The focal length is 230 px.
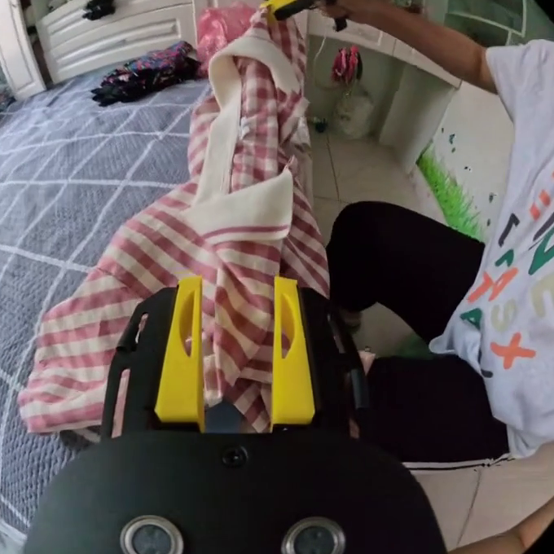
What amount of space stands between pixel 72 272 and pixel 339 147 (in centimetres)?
159.6

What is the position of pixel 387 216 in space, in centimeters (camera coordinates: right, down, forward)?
(18.2, -9.7, 35.0)

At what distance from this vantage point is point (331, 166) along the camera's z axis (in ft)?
4.120

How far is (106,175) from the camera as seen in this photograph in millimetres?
329

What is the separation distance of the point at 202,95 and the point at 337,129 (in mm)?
1229

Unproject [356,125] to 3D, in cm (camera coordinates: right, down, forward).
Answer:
(58.8, -103.6, 135.9)

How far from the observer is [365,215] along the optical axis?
365 millimetres

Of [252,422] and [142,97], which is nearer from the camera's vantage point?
[252,422]

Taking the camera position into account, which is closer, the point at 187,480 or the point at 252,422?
the point at 187,480

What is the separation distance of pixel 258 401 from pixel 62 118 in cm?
106.0

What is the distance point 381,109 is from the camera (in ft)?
4.313

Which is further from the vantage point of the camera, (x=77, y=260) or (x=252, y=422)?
(x=77, y=260)

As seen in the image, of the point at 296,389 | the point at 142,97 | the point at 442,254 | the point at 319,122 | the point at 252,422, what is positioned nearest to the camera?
the point at 296,389

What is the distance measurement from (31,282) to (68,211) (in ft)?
0.484

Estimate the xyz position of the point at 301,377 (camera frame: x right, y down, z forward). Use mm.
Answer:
(9, 34, 75)

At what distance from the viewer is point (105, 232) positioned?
270 millimetres

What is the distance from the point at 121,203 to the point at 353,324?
735mm

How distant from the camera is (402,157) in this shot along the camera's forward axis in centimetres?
136.1

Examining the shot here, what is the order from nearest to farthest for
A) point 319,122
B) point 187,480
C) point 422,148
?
point 187,480, point 422,148, point 319,122

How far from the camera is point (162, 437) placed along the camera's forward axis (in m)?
0.045

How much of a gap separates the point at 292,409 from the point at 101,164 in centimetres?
52.8

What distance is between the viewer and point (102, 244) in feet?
0.849

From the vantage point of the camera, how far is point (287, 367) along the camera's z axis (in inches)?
3.05
